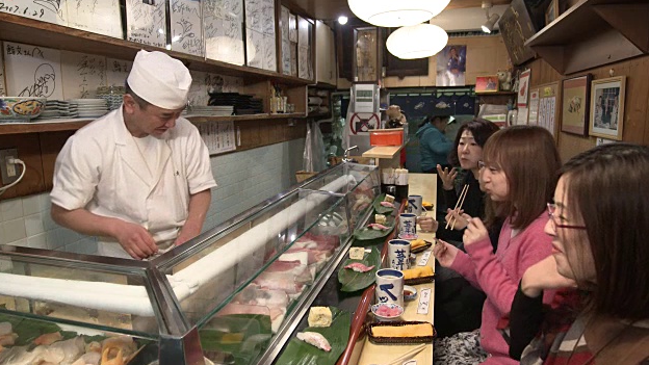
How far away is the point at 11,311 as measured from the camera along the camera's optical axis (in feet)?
3.46

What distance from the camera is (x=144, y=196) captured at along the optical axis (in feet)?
6.80

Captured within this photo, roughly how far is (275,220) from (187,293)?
0.78 meters

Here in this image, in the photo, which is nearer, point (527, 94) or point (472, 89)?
point (527, 94)

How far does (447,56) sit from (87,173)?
6877 millimetres

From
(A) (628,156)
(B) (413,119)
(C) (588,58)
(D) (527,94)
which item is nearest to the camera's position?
(A) (628,156)

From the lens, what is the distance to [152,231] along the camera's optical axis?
6.93ft

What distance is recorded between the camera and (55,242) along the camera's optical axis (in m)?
2.55

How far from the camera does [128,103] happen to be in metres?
1.98

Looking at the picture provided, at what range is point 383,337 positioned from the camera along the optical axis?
150 centimetres

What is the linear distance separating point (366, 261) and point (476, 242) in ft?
1.89

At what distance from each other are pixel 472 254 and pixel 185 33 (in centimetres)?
274

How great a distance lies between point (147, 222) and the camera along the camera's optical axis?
208 centimetres

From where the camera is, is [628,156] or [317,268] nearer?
[628,156]

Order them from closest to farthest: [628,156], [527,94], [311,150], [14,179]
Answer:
[628,156], [14,179], [527,94], [311,150]

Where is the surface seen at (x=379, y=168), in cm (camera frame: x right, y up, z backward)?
(47, 12, -363)

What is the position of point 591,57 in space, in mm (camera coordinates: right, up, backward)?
(2003, 937, -3183)

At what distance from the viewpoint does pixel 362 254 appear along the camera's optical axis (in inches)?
84.2

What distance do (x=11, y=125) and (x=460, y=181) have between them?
3.93 meters

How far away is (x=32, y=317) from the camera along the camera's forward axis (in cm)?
103

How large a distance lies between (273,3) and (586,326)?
4692 millimetres

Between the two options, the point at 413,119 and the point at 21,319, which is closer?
the point at 21,319

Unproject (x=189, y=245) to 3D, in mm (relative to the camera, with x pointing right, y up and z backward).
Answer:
(-406, -191, -1269)
